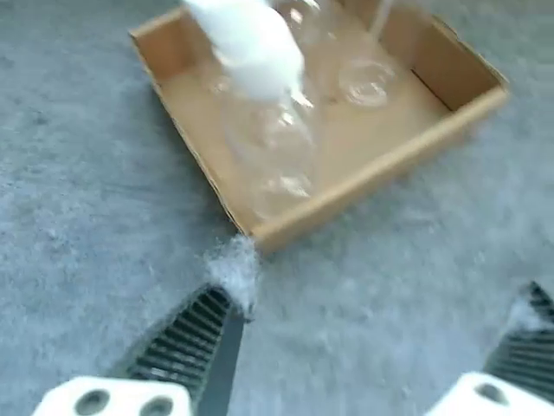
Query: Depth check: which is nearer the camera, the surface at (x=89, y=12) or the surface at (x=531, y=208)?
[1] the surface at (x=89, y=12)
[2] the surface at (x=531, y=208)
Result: [2] the surface at (x=531, y=208)
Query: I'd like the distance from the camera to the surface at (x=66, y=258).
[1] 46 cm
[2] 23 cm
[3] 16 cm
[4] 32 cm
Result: [2] 23 cm
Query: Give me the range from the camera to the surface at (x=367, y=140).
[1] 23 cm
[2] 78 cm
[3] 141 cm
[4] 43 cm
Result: [1] 23 cm
